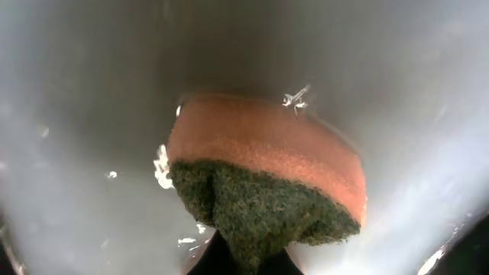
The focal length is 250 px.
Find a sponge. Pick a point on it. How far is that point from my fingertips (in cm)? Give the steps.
Where the fingertips would meet: at (243, 226), depth ≈ 9.5 cm
Sponge: at (267, 174), depth ≈ 6.3 cm
Ahead = object depth − fingertip depth = 6.3 − 9.5 = -3.2 cm
Right of the fingertips ≈ 0.7 cm
Down from the fingertips ≈ -2.5 cm
Total distance = √(ahead² + right² + down²) = √((-3.2)² + 0.7² + (-2.5)²) = 4.1 cm
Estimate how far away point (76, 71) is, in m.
0.07
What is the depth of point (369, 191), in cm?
8.3
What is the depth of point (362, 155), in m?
0.07
